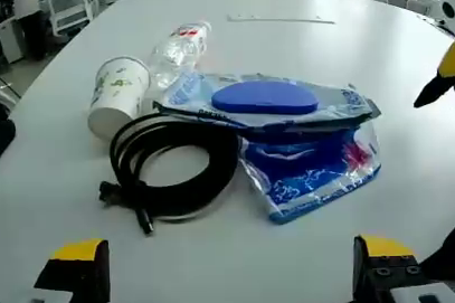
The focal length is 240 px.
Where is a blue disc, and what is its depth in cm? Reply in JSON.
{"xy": [258, 95], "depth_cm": 24.1}
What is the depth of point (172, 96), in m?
0.234
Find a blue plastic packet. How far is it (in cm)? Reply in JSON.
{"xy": [297, 178], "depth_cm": 19.8}
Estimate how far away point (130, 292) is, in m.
0.133
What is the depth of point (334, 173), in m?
0.202
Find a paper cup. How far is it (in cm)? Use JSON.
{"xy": [124, 77], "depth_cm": 22.7}
